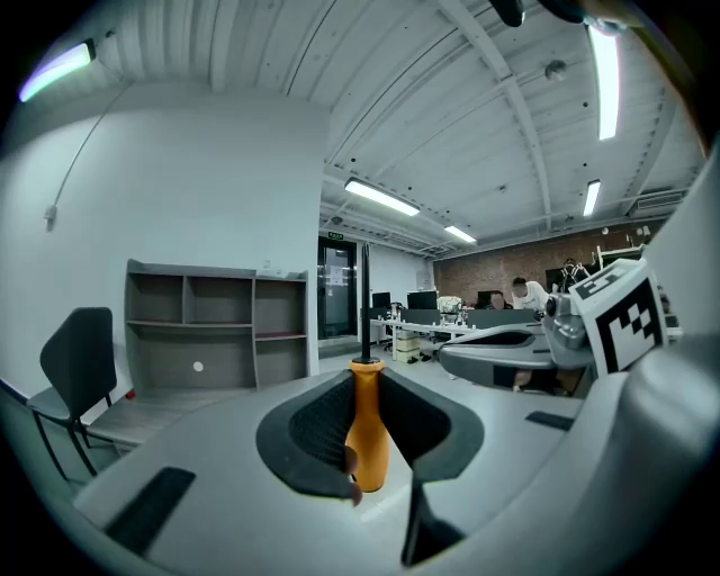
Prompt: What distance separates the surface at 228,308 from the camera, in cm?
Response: approximately 71.3 cm

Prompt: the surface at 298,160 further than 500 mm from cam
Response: yes

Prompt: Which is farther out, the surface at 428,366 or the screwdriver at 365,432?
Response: the surface at 428,366

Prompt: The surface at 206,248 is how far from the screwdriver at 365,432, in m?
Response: approximately 1.001 m

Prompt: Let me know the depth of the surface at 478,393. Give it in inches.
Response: approximately 64.0 in

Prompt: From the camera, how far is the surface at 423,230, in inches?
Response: approximately 153.0 in

